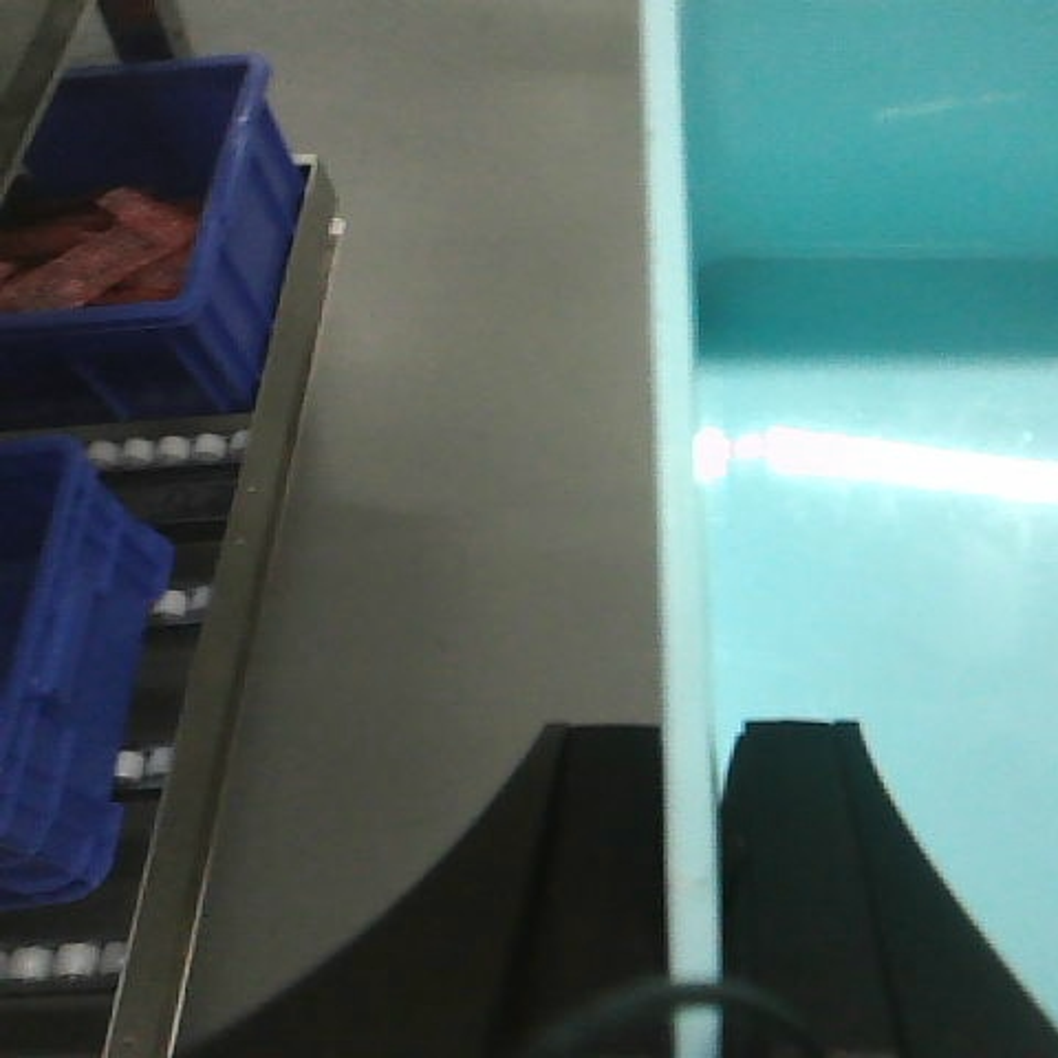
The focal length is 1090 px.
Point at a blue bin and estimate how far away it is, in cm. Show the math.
Position in the image: (84, 571)
Endpoints: (85, 452), (85, 893)
Apparent size = 893 - 452 = 441 px
True size ~ 36.9 cm
Distance = focal length * true size / apparent size = 1090 * 36.9 / 441 = 91.2 cm
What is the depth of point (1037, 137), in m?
0.214
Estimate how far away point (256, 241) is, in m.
1.224
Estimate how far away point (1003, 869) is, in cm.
19.6
